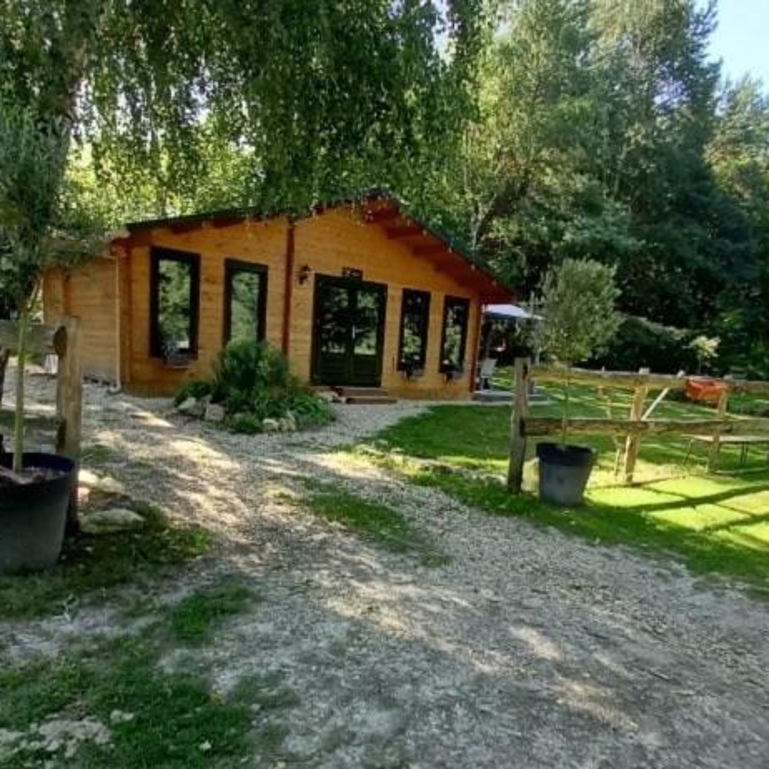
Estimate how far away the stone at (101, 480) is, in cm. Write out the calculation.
Opposite edges: (77, 475), (125, 489)
Actual span ~ 37.0 cm
Apparent span = sqrt((125 - 77)**2 + (489 - 475)**2) = 50 px
Focal length ~ 610 px
Distance = focal length * actual span / apparent span = 610 * 37.0 / 50 = 451.4 cm
